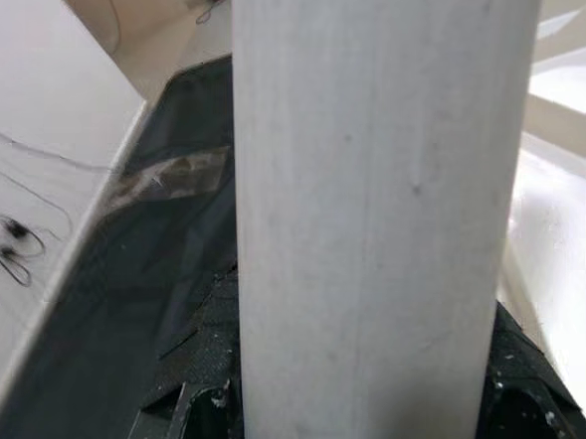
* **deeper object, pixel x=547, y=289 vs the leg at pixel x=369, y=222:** Pixel x=547, y=289.
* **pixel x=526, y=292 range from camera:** 0.203 metres.
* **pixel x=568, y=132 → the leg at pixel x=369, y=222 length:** 0.266 metres.
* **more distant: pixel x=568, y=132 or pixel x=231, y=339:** Pixel x=568, y=132.
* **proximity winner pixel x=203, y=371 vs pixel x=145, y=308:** Pixel x=203, y=371.
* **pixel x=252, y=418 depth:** 0.063 metres.
